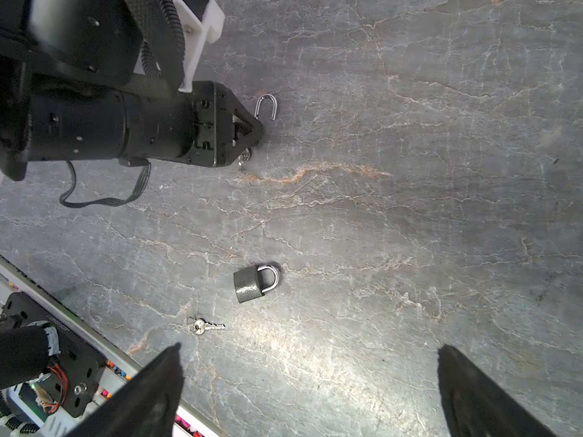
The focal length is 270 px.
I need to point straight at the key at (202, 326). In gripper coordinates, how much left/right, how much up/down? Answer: 121 millimetres left, 167 millimetres down.
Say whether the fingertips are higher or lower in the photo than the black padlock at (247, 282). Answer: Lower.
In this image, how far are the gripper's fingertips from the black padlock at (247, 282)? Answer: 208 millimetres.
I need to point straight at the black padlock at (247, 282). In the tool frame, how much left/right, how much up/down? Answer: 64 millimetres left, 110 millimetres down.
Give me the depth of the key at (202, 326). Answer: 312 millimetres.
